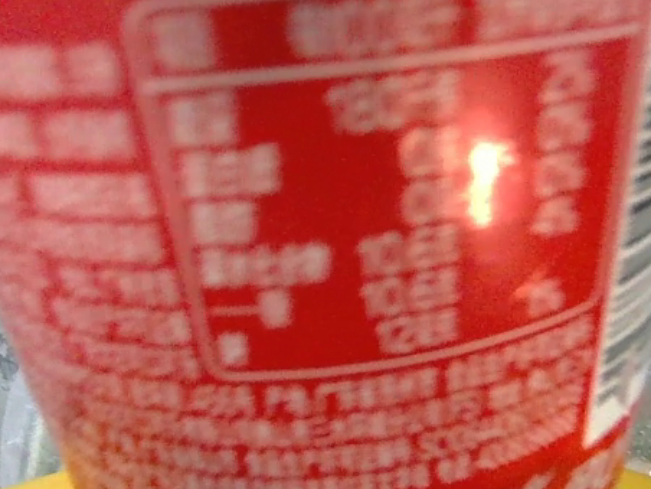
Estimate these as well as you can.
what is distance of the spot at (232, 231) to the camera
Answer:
0.043 m
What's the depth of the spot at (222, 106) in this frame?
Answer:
0.040 m
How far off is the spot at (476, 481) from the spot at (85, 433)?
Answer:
0.037 m
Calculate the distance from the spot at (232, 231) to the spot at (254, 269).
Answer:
0.003 m
